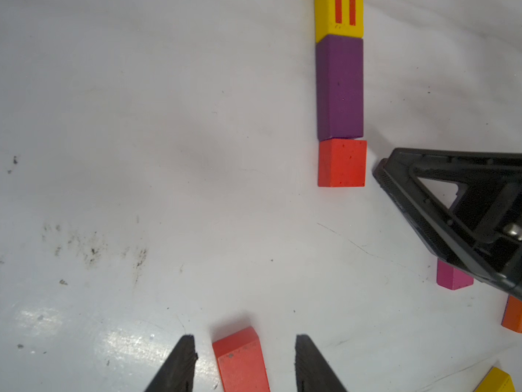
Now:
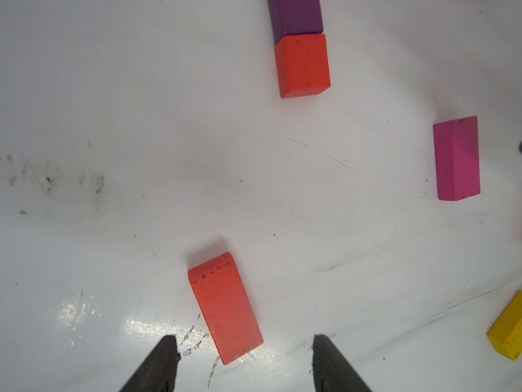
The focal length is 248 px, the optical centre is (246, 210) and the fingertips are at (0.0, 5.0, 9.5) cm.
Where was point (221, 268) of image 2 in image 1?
[247, 348]
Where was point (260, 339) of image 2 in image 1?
out of view
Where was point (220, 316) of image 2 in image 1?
out of view
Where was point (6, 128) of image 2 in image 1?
[59, 199]
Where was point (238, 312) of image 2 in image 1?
[256, 389]
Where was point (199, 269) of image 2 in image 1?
[224, 345]
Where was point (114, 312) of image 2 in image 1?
[135, 384]
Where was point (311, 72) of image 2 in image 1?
[350, 173]
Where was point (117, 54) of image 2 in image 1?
[176, 137]
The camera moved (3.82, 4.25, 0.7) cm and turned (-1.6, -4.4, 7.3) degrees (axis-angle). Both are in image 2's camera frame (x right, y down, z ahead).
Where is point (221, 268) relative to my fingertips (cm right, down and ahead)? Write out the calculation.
Same point in image 1: (247, 348)
Lens distortion: small, but non-square pixels can throw off triangulation
Estimated depth ~ 15.2 cm
Right of the camera ~ -1.5 cm
Down from the camera ~ 3.3 cm
From the fingertips = (right, down, depth) - fingertips = (-1.5, 3.3, 15.2) - (0.0, 5.0, 9.5) = (-1.5, -1.7, 5.7) cm
Between the fingers? no
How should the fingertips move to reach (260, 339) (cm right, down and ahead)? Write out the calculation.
Same point in image 1: out of view, so can't triangulate
Estimated depth ~ 16.2 cm
Right of the camera ~ 0.9 cm
Down from the camera ~ 7.9 cm
From the fingertips = (right, down, depth) - fingertips = (0.9, 7.9, 16.2) - (0.0, 5.0, 9.5) = (0.9, 2.9, 6.7) cm
Between the fingers? no
